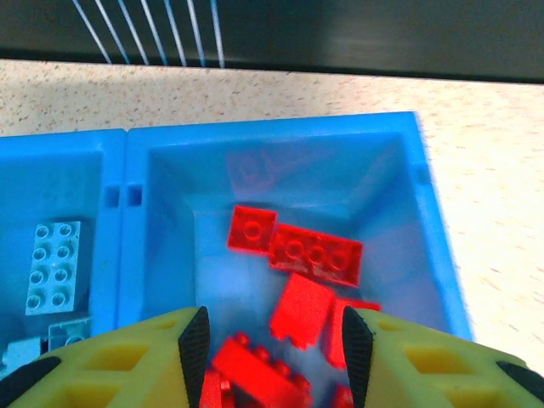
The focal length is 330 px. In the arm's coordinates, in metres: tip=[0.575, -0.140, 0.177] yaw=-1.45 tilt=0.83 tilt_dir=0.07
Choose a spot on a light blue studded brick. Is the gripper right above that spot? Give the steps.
Light blue studded brick: at (55, 267)
Spot straight below the gripper: (264, 325)
Offset right in the image ≈ -0.150 m
Offset up in the image ≈ 0.036 m
Image right, in the arm's axes = (cos(yaw), sin(yaw)) = (cos(-1.45), sin(-1.45)) = (0.121, -0.993)
Image up, in the arm's axes = (-sin(yaw), cos(yaw)) = (0.993, 0.121)
Move = offset right * image right + offset up * image up = -0.150 * (0.121, -0.993) + 0.036 * (0.993, 0.121) = (0.018, 0.153) m
New position = tip + move = (0.575, -0.140) + (0.018, 0.153) = (0.593, 0.013) m
Distance to move = sqrt(0.018^2 + 0.153^2) = 0.154 m
Lined up (within 0.02 m)? 0.154 >= 0.02, so no
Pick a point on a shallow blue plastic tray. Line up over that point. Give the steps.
Shallow blue plastic tray: at (433, 229)
Spot straight below the gripper: (264, 325)
Offset right in the image ≈ 0.077 m
Offset up in the image ≈ 0.043 m
Image right, in the arm's axes = (cos(yaw), sin(yaw)) = (cos(-1.45), sin(-1.45)) = (0.121, -0.993)
Image up, in the arm's axes = (-sin(yaw), cos(yaw)) = (0.993, 0.121)
Move = offset right * image right + offset up * image up = 0.077 * (0.121, -0.993) + 0.043 * (0.993, 0.121) = (0.052, -0.071) m
New position = tip + move = (0.575, -0.140) + (0.052, -0.071) = (0.627, -0.211) m
Distance to move = sqrt(0.052^2 + (-0.071)^2) = 0.088 m
Lined up before moving (within 0.02 m)? 0.088 >= 0.02, so no
